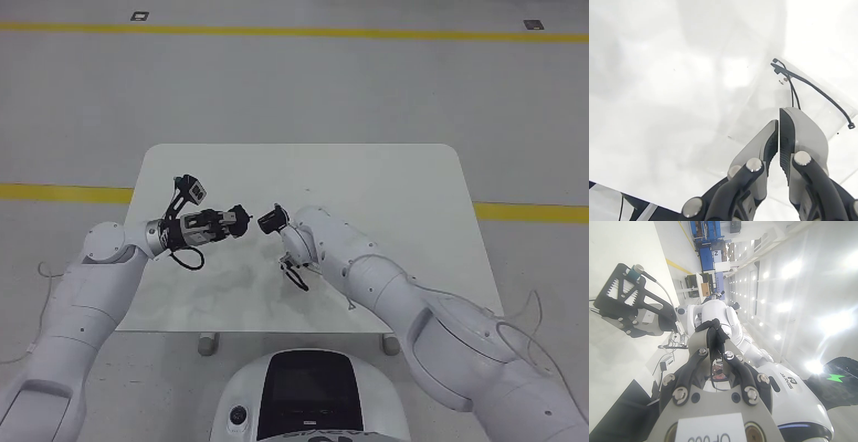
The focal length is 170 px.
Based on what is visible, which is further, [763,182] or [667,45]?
[667,45]

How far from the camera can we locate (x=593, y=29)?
0.494ft

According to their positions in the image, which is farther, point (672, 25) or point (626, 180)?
point (626, 180)

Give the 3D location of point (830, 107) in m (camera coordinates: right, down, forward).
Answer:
(0.089, -0.003, 0.122)

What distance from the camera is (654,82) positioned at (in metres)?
0.157

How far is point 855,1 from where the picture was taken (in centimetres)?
9.0

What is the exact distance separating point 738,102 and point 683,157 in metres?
0.085

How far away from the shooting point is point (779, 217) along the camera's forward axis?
19.7 cm

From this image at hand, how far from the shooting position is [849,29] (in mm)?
96

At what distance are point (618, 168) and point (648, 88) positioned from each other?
0.339 feet

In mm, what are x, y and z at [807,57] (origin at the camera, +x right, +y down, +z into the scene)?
(61, -39, 113)

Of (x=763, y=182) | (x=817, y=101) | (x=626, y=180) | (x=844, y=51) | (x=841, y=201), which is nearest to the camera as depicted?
(x=841, y=201)

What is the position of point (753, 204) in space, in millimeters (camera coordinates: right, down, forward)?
(15, 47, 80)

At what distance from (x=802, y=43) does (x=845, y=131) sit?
8.7 cm

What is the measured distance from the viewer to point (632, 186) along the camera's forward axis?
22.2cm

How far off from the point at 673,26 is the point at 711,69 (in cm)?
3.5

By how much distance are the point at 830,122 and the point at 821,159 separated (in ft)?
0.221

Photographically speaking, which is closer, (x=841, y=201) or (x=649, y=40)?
(x=841, y=201)

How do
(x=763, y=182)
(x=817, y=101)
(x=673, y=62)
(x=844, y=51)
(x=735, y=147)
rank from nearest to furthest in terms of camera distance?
1. (x=763, y=182)
2. (x=844, y=51)
3. (x=817, y=101)
4. (x=673, y=62)
5. (x=735, y=147)

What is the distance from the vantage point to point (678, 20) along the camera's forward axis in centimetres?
13.0

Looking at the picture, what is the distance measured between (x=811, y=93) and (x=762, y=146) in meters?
0.066

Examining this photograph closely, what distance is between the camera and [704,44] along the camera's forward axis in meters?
0.132

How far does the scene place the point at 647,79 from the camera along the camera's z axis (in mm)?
157
